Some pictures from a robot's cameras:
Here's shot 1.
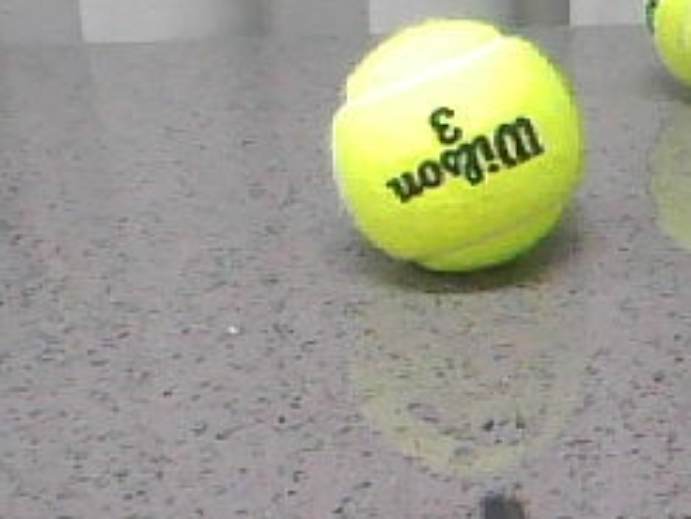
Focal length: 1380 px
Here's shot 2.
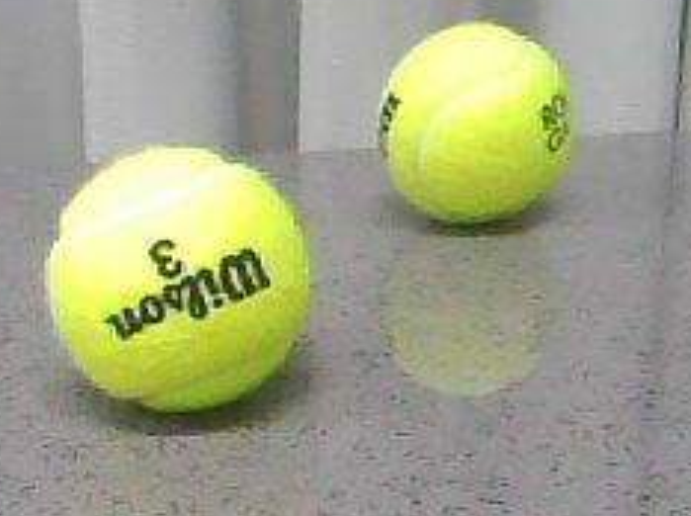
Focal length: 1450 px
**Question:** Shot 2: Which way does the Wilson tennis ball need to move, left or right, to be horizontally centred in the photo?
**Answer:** right

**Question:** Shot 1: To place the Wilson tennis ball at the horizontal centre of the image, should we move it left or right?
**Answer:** left

